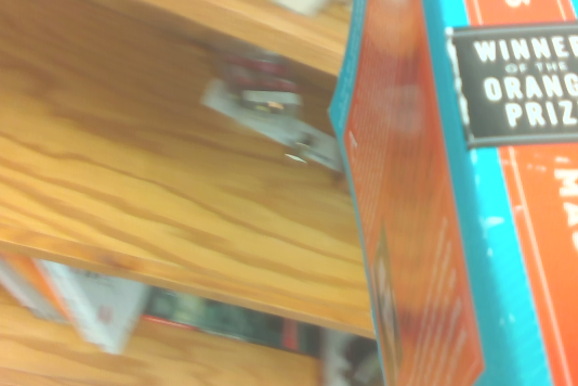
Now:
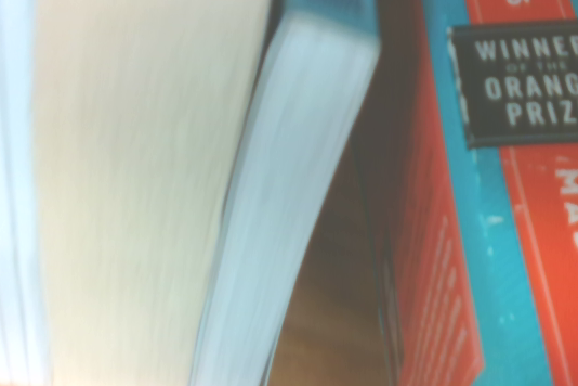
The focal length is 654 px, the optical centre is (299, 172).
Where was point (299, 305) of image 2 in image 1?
out of view
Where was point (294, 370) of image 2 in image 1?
out of view
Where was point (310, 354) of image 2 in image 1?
out of view
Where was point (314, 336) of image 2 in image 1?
out of view
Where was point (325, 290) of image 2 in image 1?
out of view
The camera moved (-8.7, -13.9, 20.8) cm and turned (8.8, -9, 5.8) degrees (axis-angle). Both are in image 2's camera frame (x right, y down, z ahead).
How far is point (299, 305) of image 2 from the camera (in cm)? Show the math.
Match in image 1: out of view, so can't triangulate
Depth ≈ 20.5 cm
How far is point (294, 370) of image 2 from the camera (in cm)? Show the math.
Match in image 1: out of view, so can't triangulate
Depth ≈ 18.9 cm
